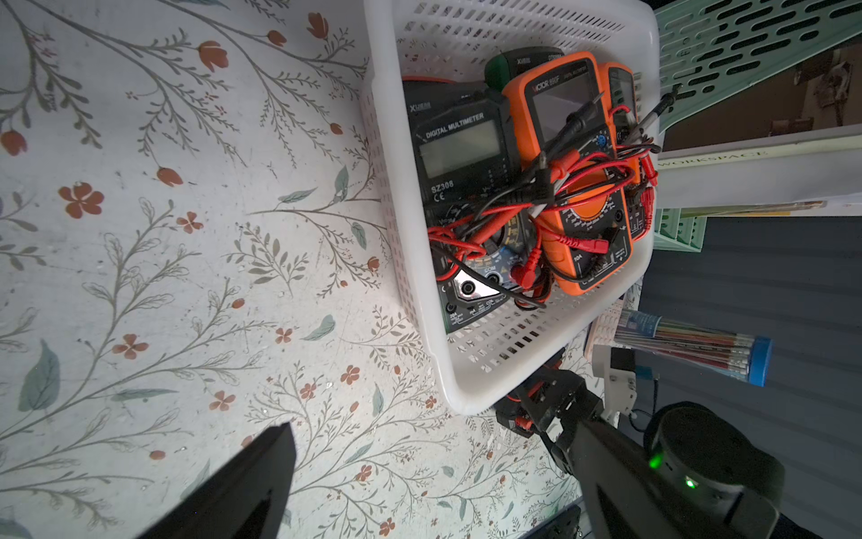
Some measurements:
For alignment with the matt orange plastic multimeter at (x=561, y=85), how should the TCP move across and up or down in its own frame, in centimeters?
9.8cm right, 10.1cm up
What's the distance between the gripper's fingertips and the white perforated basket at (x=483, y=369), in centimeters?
~15.8cm
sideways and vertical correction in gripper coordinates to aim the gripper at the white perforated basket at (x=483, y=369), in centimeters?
4.3cm right, 9.0cm down
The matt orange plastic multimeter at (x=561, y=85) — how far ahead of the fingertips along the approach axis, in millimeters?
~196mm
